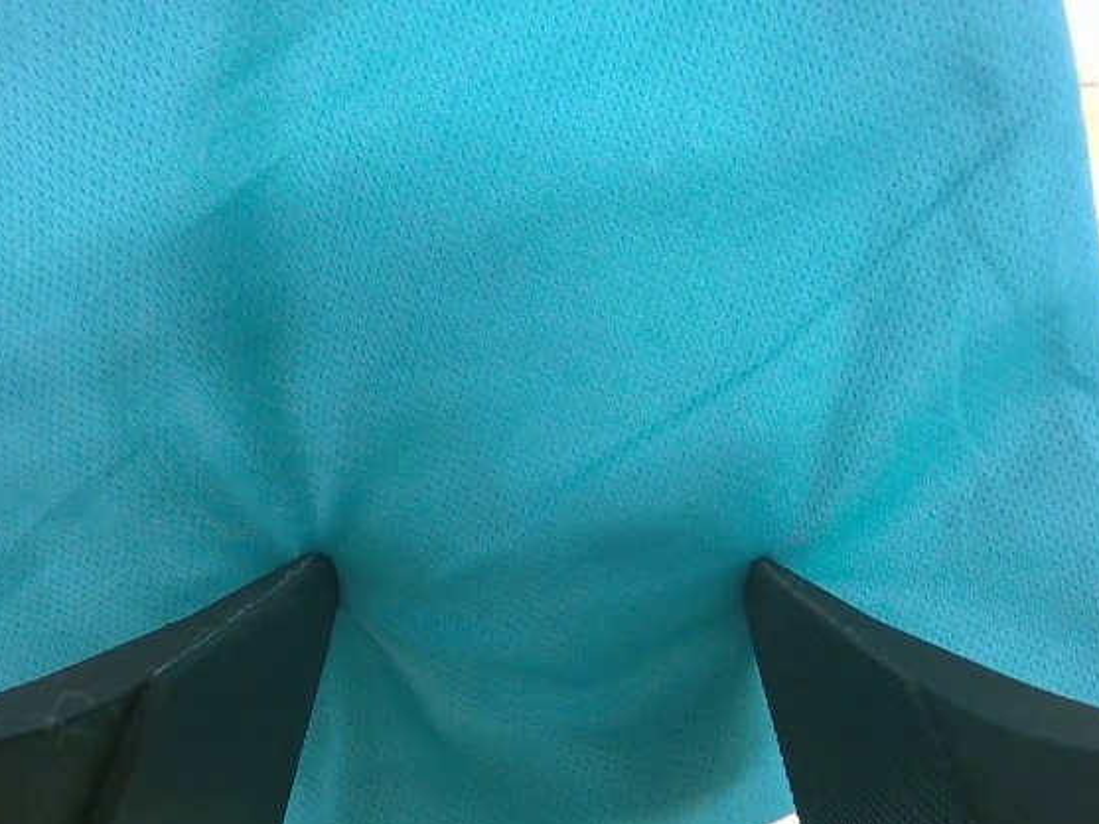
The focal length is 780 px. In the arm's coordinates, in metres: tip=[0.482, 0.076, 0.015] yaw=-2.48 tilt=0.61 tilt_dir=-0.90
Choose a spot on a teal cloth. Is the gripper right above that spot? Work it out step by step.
Teal cloth: pixel (553, 310)
Where the gripper would land: (533, 573)
Error right in the image ≈ 0.003 m
Error up in the image ≈ 0.050 m
Image right, in the arm's axes = (cos(yaw), sin(yaw)) = (cos(-2.48), sin(-2.48)) = (-0.789, -0.614)
Image up, in the arm's axes = (-sin(yaw), cos(yaw)) = (0.614, -0.789)
Move = error right × image right + error up × image up = 0.003 × (-0.789, -0.614) + 0.050 × (0.614, -0.789) = (0.028, -0.041) m
Goal = tip + move = (0.482, 0.076) + (0.028, -0.041) = (0.510, 0.035) m
Length of the move = √(0.028² + (-0.041)²) = 0.050 m
Lined up (within 0.02 m)? 0.050 ≥ 0.02, so no
